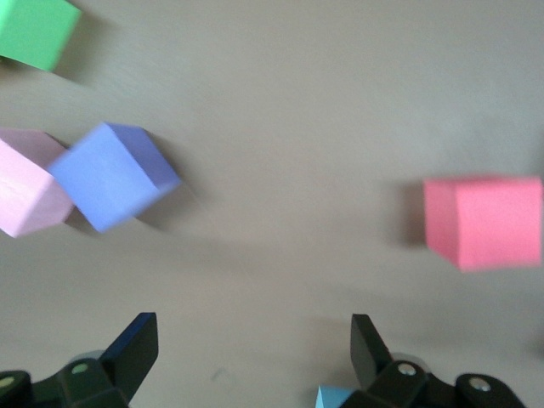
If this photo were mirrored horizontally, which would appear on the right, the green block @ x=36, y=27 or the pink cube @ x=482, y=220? the green block
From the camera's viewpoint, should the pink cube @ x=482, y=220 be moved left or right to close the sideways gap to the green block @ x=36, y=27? left
